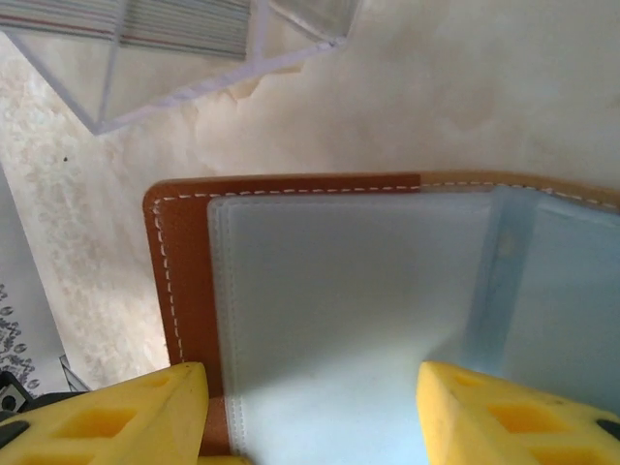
Depth estimate for the surface at (65, 32), please.
A) 6.2 cm
B) 3.8 cm
C) 10.0 cm
D) 2.3 cm
A

How far is the surface at (15, 431) from me, looking through this camera?
A) 1.3 cm
B) 6.1 cm
C) 2.8 cm
D) 13.2 cm
B

the depth at the surface at (357, 236)?
A) 8.1 cm
B) 4.4 cm
A

Camera-to-surface at (461, 446) range?
A) 6.9 cm
B) 14.5 cm
A

Camera-to-surface at (575, 102) range?
A) 3.7 cm
B) 7.4 cm
B

distance from the surface at (357, 236) to the surface at (461, 446)?
A) 10.6 cm
B) 2.8 cm
C) 4.4 cm
D) 6.8 cm
C

